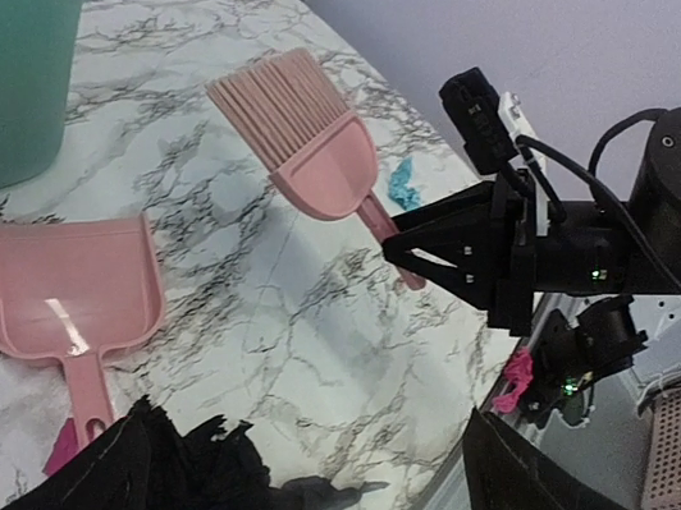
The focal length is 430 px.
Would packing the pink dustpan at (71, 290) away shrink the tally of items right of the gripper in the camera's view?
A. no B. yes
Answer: A
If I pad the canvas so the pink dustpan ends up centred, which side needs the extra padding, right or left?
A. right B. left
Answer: B
